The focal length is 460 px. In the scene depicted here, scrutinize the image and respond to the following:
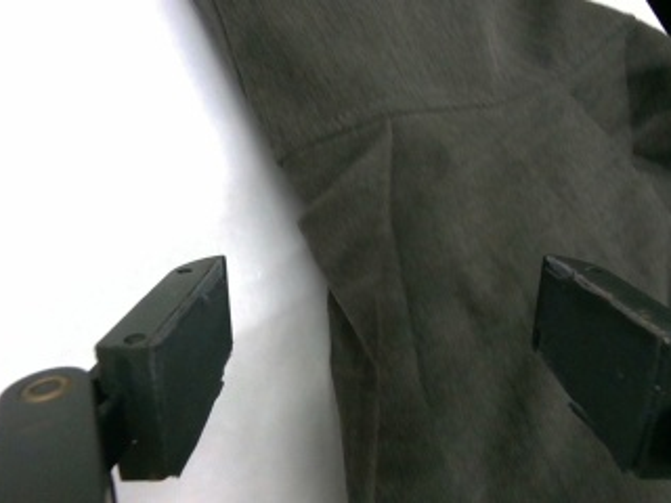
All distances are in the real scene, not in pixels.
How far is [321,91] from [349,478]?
13.5 cm

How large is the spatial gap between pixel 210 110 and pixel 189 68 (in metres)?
0.020

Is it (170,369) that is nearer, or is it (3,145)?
(170,369)

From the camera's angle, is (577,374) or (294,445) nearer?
(577,374)

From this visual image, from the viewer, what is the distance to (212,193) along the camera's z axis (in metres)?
0.170

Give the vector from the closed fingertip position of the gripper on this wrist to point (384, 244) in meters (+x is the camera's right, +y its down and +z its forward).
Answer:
(0.004, -0.009, 0.049)

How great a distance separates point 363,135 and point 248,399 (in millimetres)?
100

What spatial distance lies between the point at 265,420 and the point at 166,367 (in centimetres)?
9.2

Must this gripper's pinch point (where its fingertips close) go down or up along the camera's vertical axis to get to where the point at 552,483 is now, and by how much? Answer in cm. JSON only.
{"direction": "down", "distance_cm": 7.3}

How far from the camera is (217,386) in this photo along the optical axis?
93 millimetres

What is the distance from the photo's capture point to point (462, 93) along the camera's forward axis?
190mm

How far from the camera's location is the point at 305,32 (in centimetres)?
16.3

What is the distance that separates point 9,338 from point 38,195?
0.045m

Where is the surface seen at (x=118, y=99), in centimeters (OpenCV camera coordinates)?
(-7.9, -5.5, 16.6)

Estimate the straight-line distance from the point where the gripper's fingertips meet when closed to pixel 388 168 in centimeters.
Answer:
6.2

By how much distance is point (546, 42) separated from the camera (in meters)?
0.216

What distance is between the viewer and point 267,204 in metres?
0.178

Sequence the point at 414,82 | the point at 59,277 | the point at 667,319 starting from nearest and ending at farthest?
the point at 667,319, the point at 59,277, the point at 414,82

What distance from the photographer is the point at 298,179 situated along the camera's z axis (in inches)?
6.42

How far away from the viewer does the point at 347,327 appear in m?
0.164

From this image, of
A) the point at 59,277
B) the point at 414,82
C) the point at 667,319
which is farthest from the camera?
the point at 414,82

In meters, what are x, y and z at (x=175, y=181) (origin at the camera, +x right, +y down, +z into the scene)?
(-0.058, -0.025, 0.166)

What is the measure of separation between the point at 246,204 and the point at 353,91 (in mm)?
58

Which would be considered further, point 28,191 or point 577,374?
point 28,191

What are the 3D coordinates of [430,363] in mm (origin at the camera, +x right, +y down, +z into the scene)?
(32, 38, 153)

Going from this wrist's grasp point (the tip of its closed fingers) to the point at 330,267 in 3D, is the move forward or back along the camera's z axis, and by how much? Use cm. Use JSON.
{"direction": "forward", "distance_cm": 4.9}

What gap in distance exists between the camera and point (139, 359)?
0.066 meters
